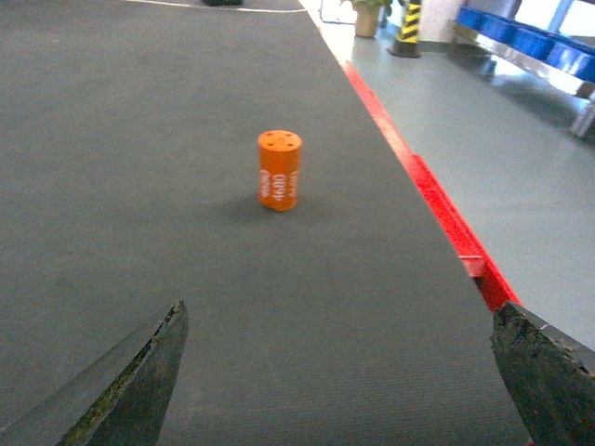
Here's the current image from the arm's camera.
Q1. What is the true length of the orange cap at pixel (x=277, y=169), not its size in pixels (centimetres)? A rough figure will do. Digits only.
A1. 9

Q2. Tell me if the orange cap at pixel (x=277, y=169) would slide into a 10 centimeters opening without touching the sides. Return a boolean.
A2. true

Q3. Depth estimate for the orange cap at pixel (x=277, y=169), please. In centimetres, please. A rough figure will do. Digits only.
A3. 40

